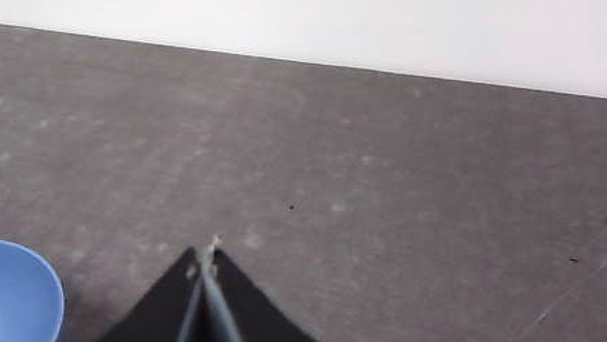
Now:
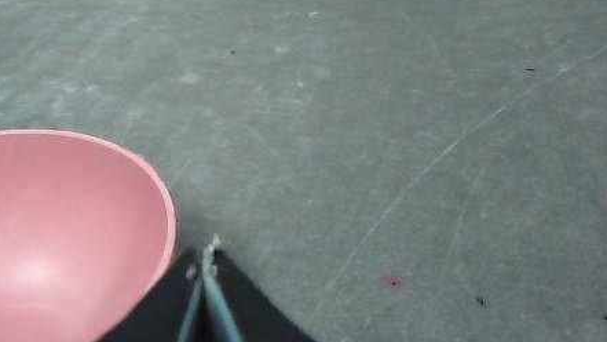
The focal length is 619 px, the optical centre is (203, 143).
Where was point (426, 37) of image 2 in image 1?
[475, 205]
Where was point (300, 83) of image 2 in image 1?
[356, 258]
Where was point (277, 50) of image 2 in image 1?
[333, 209]
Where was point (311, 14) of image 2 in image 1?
[366, 160]
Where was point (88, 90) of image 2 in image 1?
[160, 250]
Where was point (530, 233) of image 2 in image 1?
out of view
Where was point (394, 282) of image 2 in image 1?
out of view
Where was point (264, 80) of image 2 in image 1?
[323, 251]
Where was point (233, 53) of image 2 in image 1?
[292, 208]
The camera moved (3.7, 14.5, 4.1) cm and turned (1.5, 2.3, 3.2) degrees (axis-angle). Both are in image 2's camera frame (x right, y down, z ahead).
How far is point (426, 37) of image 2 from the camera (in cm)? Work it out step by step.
Match in image 1: (475, 205)
Lens distortion: small
Without the rotation = (475, 205) rotated by (-1.5, -2.3, -3.2) degrees = (450, 206)
Shift in y = 206 - 37 = 169 px
Pixels from centre = 206 - 143 = 63 px
Depth = (focal length * move down - pixels from centre * move ahead) / shift = (619 * 14.5 - 63 * 4.1) / 169 = (8975.5 - 258.3) / 169 = 8717.2 / 169 = 51.6 cm
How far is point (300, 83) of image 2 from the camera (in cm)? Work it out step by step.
Match in image 1: (356, 258)
Lens distortion: small
Without the rotation = (356, 258) rotated by (-1.5, -2.3, -3.2) degrees = (337, 266)
Shift in y = 266 - 83 = 183 px
Pixels from centre = 266 - 143 = 123 px
Depth = (focal length * move down - pixels from centre * move ahead) / shift = (619 * 14.5 - 123 * 4.1) / 183 = (8975.5 - 504.3) / 183 = 8471.2 / 183 = 46.3 cm
